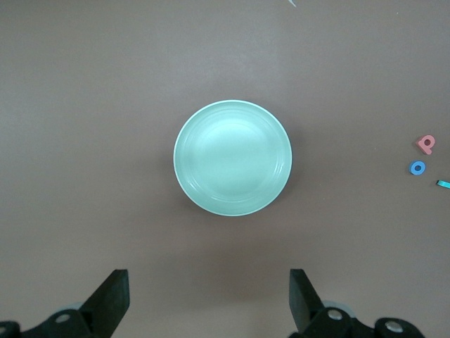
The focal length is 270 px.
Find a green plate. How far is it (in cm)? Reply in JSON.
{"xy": [233, 153], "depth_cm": 47.2}
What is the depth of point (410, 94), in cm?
45.0
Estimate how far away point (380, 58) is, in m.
0.437
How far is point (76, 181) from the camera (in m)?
0.491
